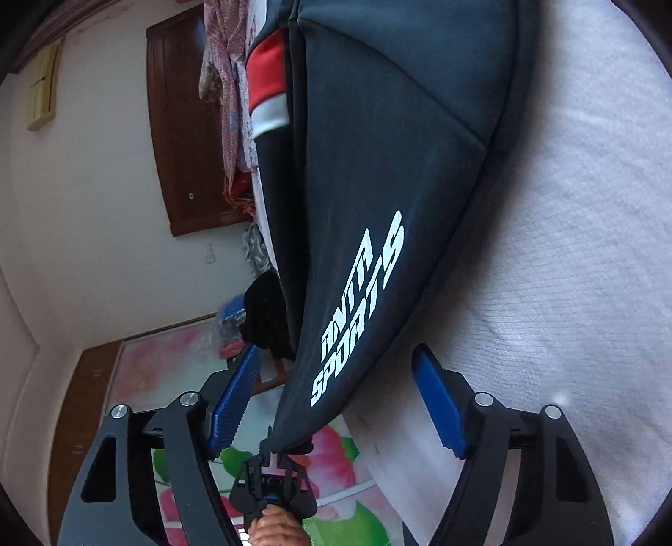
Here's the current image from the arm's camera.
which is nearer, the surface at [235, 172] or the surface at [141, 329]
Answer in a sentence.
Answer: The surface at [235, 172] is closer to the camera.
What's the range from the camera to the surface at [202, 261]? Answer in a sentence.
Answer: That's 6.1 feet.
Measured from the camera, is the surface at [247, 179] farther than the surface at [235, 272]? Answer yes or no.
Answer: no
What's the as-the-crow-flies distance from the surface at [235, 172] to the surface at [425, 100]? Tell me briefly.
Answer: ~4.3 feet
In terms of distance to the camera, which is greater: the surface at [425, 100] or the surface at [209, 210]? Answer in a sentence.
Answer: The surface at [209, 210], it's more distant.
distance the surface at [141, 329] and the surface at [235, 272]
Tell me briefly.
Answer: Close to 3.6 feet.
